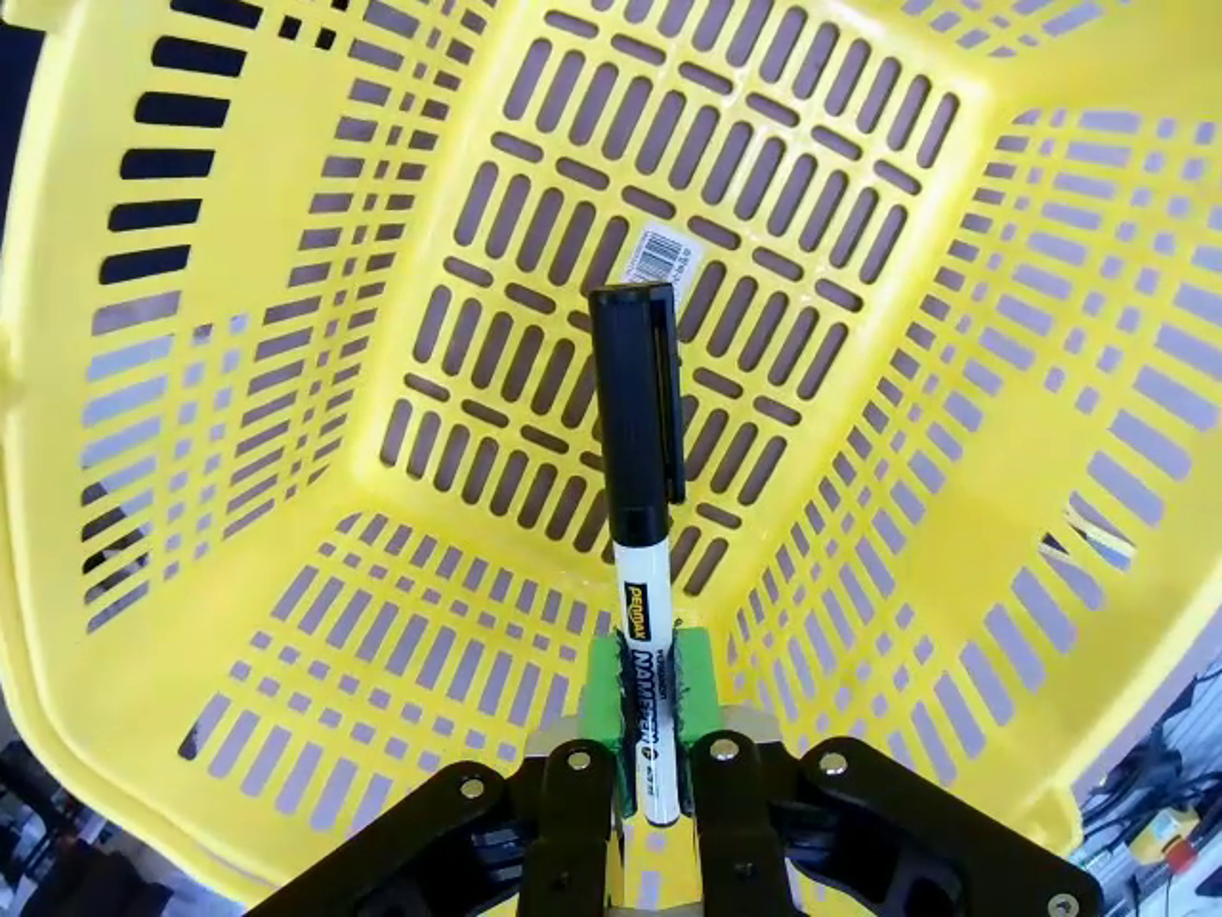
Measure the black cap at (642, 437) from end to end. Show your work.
Physical size: about 4.8 cm
Opposite edges: (630, 286), (651, 545)
Apparent size = sqrt((651 - 630)^2 + (545 - 286)^2) = 260 px
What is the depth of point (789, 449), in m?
0.285
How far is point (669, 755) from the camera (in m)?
0.141
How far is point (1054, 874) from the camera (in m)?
0.065
